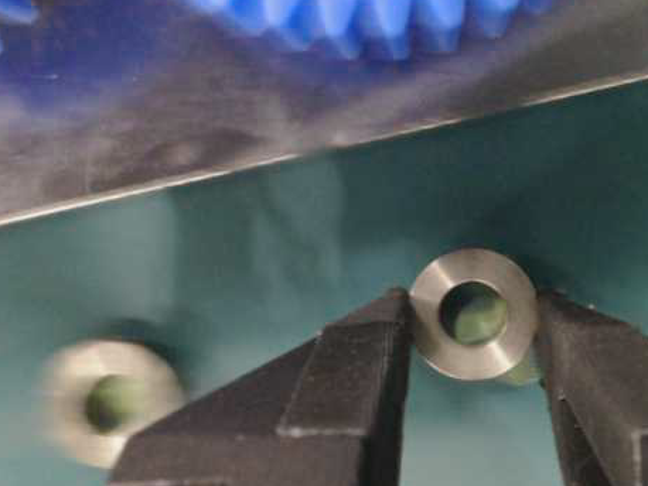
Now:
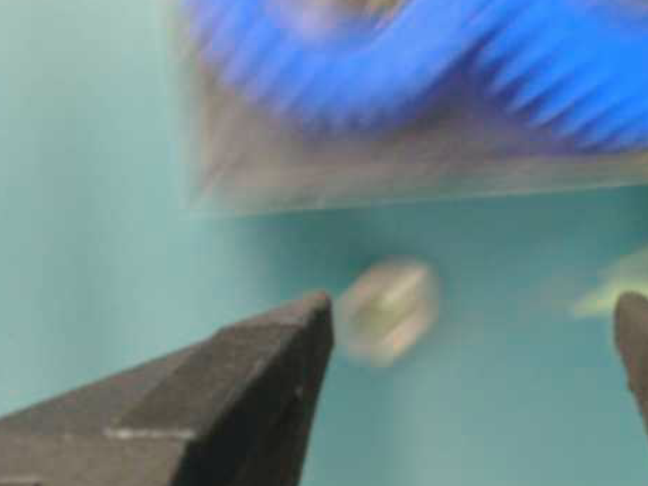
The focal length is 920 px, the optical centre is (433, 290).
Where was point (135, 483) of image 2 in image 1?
on the gripper
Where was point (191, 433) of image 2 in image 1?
on the gripper
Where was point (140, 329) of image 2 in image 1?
out of view
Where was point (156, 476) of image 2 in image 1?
on the gripper
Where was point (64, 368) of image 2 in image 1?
out of view
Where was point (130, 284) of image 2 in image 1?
out of view
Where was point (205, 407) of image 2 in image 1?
on the gripper
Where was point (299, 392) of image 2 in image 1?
on the gripper
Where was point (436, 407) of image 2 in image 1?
out of view
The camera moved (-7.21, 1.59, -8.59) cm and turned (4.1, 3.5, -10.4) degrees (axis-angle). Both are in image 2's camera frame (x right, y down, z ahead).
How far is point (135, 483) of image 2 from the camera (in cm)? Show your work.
Match in image 1: it moves with the camera, so can't triangulate
Depth by eye ≈ 8.2 cm
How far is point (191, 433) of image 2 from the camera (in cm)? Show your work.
Match in image 1: it moves with the camera, so can't triangulate
Depth by eye ≈ 9.3 cm
